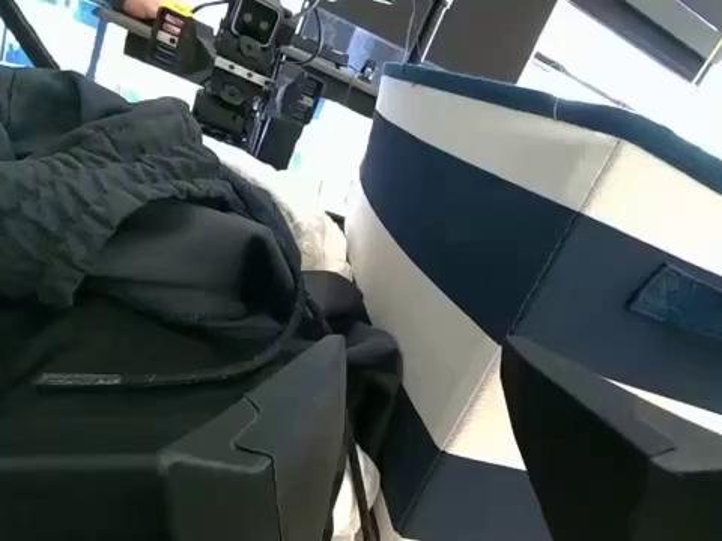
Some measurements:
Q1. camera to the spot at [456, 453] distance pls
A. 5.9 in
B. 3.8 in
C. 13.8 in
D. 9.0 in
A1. D. 9.0 in

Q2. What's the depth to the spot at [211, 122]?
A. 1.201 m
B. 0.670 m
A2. B. 0.670 m

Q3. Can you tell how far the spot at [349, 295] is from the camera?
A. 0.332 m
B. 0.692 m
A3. A. 0.332 m

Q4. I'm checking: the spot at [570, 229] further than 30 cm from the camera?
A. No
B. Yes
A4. A. No

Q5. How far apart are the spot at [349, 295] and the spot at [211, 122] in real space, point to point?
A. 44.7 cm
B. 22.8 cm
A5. A. 44.7 cm

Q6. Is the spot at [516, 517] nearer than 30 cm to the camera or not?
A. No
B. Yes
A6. B. Yes

